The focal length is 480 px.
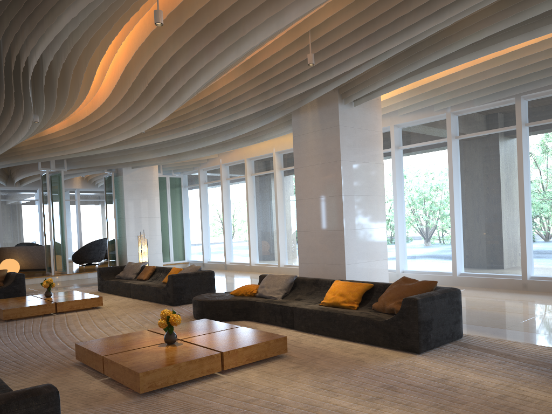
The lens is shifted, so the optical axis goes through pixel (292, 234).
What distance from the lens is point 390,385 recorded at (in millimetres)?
3963

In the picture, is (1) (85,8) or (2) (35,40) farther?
(2) (35,40)

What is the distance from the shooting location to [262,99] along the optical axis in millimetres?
8412

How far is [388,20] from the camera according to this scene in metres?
5.55

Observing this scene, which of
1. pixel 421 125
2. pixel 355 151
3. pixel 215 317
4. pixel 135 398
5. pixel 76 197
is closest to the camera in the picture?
pixel 135 398

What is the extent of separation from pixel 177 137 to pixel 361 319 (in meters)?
7.29

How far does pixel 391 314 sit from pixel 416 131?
6.06 meters

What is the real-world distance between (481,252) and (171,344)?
6837 millimetres

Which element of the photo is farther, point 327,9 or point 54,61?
point 54,61

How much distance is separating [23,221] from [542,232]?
20046 millimetres

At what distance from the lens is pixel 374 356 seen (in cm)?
482

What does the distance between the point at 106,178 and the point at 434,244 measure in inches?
449

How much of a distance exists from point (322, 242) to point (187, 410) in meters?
5.67

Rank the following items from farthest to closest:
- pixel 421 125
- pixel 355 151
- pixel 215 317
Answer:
1. pixel 421 125
2. pixel 355 151
3. pixel 215 317

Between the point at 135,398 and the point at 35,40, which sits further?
the point at 35,40

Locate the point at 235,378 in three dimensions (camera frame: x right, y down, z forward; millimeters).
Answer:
(-520, 1303, 4341)

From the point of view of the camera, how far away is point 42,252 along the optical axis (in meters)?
16.4

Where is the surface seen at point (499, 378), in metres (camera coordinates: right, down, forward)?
(1.73, 1.21, 4.00)

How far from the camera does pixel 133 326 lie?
6955 mm

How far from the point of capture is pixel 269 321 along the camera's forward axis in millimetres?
6607

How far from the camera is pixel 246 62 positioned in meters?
7.79

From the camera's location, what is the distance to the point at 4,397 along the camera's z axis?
7.79 ft

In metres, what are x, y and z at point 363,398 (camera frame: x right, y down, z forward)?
(0.55, 1.27, 3.70)
